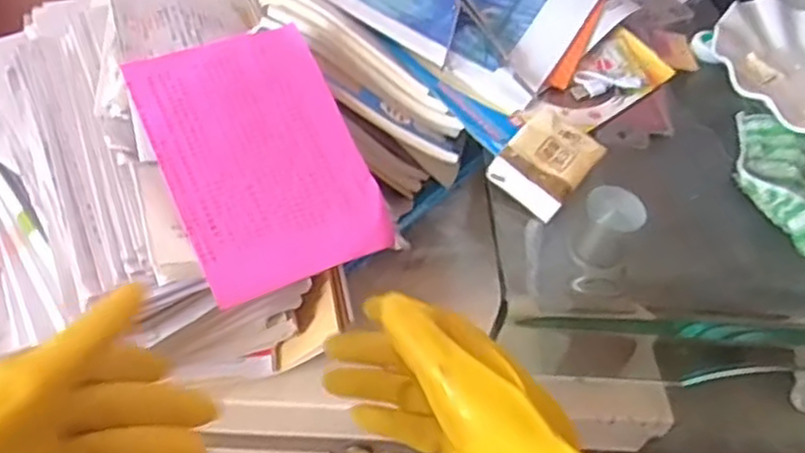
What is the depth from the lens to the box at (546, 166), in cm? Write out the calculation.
Edge pixels: (573, 126), (513, 199)
Real size parallel to the image plane ≈ 6.6 cm
Size in the image = √((573 − 513)² + (199 − 126)²) = 94 px
Focal length ≈ 710 px
Depth = focal length × real size ÷ size in the image = 710 × 6.6 ÷ 94 = 49.9 cm
